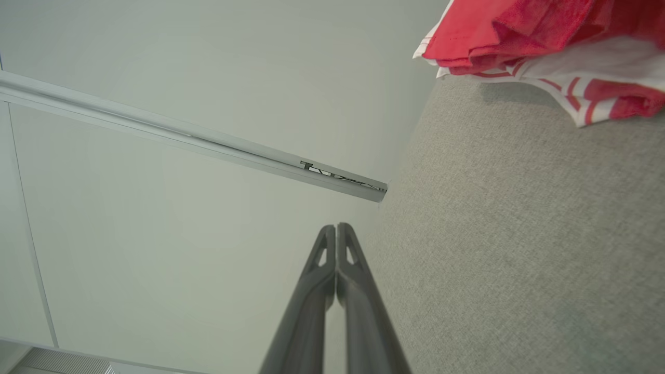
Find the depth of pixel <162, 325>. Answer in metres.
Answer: 0.929 metres
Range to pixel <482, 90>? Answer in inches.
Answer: 9.7 inches
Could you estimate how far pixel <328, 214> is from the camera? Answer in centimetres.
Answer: 78.8 centimetres
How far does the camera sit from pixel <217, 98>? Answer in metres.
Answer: 0.629 metres
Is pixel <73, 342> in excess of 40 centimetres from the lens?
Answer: yes
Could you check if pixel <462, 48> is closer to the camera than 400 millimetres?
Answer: yes
